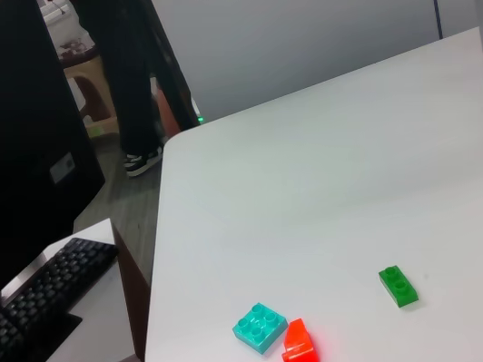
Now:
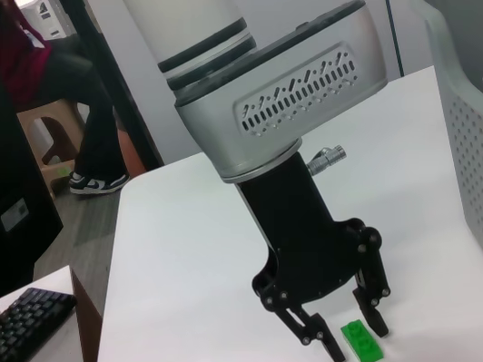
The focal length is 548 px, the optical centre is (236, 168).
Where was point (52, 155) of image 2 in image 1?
[84, 115]
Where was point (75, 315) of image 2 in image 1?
[117, 264]
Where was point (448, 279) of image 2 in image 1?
[481, 231]
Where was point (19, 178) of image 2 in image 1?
[66, 133]
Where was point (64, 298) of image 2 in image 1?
[106, 248]
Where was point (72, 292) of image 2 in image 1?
[113, 243]
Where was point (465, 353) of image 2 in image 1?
out of view
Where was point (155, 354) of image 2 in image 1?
[204, 293]
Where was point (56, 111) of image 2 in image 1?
[90, 70]
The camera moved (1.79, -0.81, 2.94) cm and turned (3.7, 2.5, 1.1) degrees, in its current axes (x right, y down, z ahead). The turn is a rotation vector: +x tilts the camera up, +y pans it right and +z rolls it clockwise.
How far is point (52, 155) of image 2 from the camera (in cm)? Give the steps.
In image 1: (84, 115)
Lens distortion: small
Corrected for the turn = (84, 115) rotated by (-3.7, -2.5, -1.1) degrees = (58, 153)
Shift in x = 58 - 52 = 6 px, too small to triangulate
Depth ~ 266.1 cm
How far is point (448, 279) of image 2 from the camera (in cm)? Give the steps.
In image 1: (481, 231)
Lens distortion: small
Corrected for the turn = (481, 231) rotated by (-3.7, -2.5, -1.1) degrees = (456, 261)
Shift in y = 261 - 279 = -18 px
Pixels from centre = 261 - 168 = 93 px
Depth = (focal length * move down - pixels from centre * move ahead) / shift = (548 * (-0.81) - 93 * 2.94) / (-18) = (-443.88 - 273.42) / (-18) = -717.3 / (-18) = 39.8 cm
